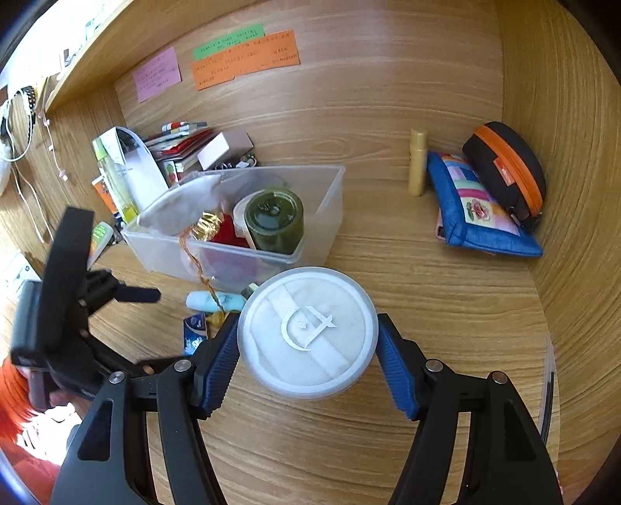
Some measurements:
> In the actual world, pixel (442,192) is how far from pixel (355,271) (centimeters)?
14.1 cm
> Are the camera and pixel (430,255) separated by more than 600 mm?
no
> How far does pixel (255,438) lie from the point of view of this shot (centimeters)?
13.8 cm
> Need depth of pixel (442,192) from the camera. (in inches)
9.4 in
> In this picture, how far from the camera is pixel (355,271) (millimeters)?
248 mm
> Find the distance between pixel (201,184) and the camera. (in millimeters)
248 mm
